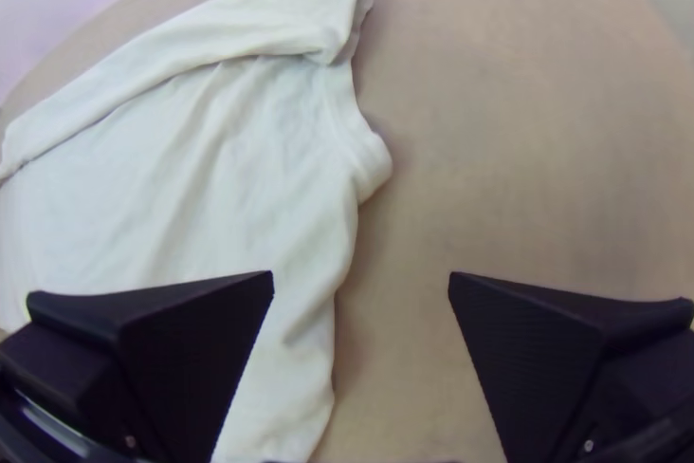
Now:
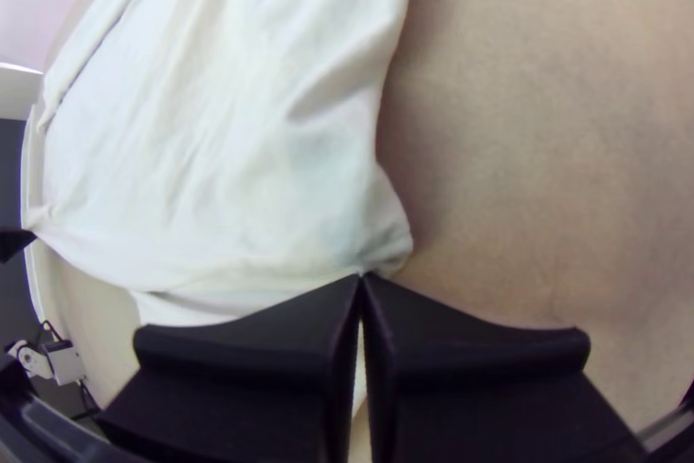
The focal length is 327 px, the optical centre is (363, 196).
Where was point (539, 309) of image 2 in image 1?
[425, 439]
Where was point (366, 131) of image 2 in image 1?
[319, 337]
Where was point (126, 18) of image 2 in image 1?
[104, 130]
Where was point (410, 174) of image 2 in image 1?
[345, 362]
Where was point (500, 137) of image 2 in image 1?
[404, 344]
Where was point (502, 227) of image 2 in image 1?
[402, 395]
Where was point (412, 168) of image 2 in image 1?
[347, 358]
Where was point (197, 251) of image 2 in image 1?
hidden
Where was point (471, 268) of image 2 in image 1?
[381, 417]
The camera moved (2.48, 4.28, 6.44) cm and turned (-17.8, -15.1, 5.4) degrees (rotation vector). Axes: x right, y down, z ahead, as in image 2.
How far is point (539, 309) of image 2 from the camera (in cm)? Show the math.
In image 1: (425, 439)
Lens distortion: too large to triangulate
Depth ≈ 9.4 cm
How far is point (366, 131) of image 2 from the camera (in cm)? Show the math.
In image 1: (319, 337)
Lens distortion: too large to triangulate
Depth ≈ 10.8 cm
